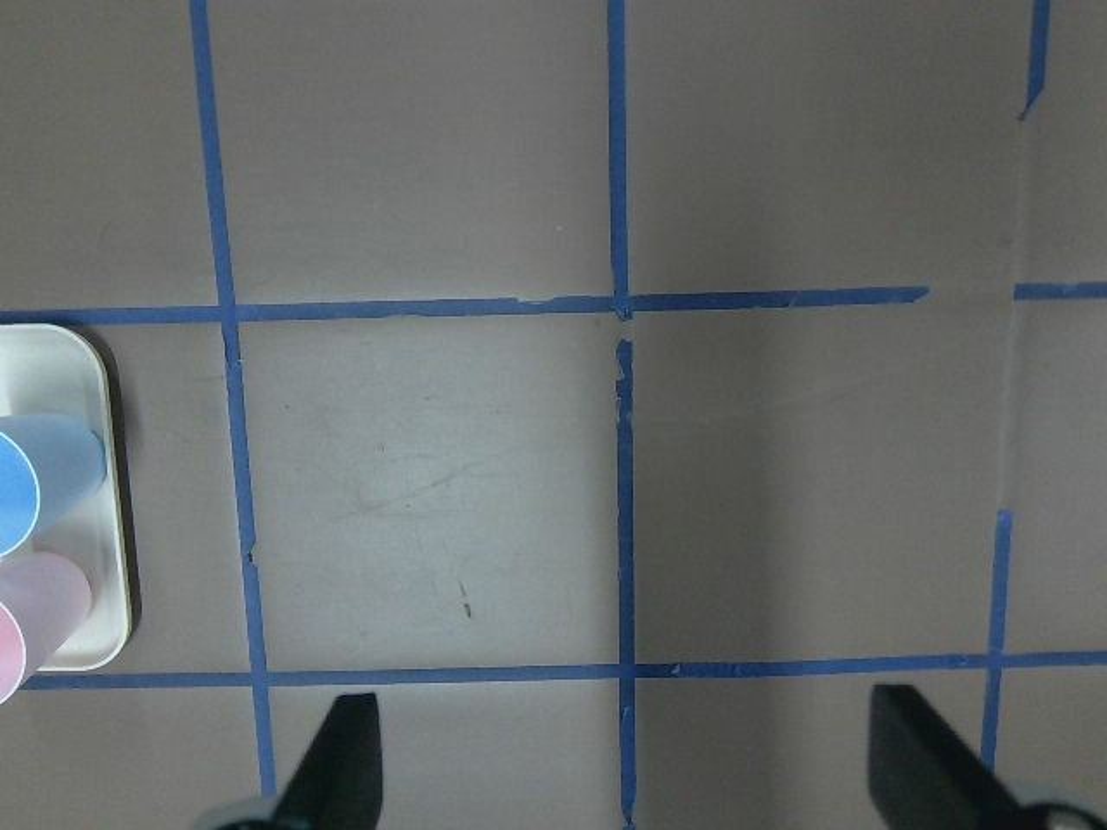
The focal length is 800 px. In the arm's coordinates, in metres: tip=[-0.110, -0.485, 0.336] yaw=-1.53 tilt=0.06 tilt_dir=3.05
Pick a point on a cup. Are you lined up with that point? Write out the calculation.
Cup: pixel (52, 457)
Where the gripper would land: (582, 421)
Offset right in the image ≈ -0.306 m
Offset up in the image ≈ -0.010 m
Image right, in the arm's axes = (cos(yaw), sin(yaw)) = (cos(-1.53), sin(-1.53)) = (0.041, -0.999)
Image up, in the arm's axes = (-sin(yaw), cos(yaw)) = (0.999, 0.041)
Move = offset right × image right + offset up × image up = -0.306 × (0.041, -0.999) + (-0.010) × (0.999, 0.041) = (-0.023, 0.305) m
New position = tip + move = (-0.110, -0.485) + (-0.023, 0.305) = (-0.133, -0.180) m
Length of the move = √((-0.023)² + 0.305²) = 0.306 m
Lined up (within 0.02 m)? 0.306 ≥ 0.02, so no
